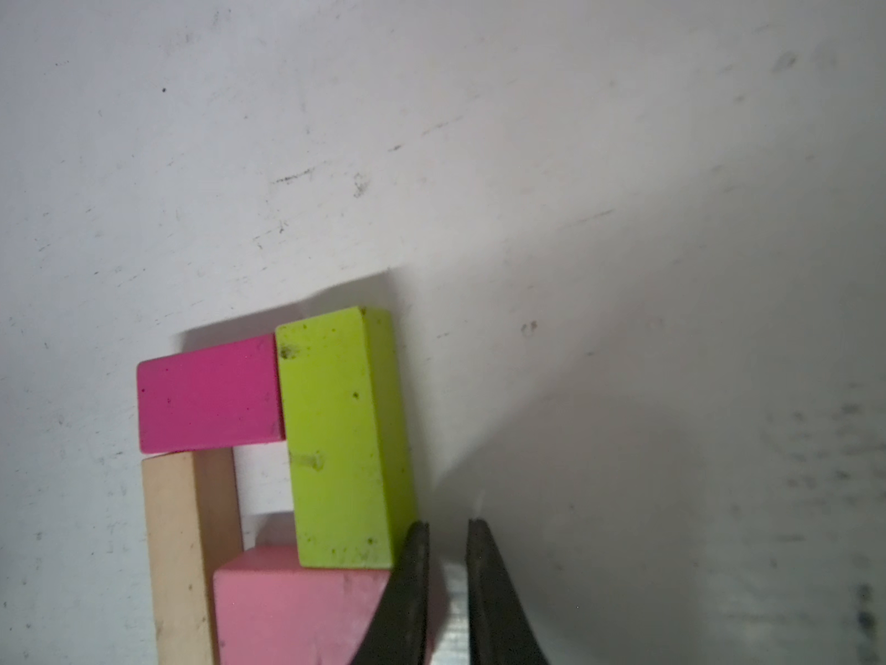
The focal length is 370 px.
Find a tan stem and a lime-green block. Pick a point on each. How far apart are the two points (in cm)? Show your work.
Tan stem: at (176, 546), depth ≈ 11.6 cm
Lime-green block: at (343, 438), depth ≈ 9.6 cm
Gap in the image plane ≈ 6.9 cm
Depth gap = 11.6 − 9.6 = 2.0 cm
Total distance = √(gap in the image plane² + depth gap²) = √(6.9² + 2.0²) = 7.2 cm
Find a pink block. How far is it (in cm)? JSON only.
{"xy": [291, 610], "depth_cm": 10.0}
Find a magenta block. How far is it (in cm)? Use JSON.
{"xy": [212, 395], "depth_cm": 11.3}
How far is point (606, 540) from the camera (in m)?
0.09
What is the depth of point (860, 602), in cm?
7.2
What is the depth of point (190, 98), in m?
0.14
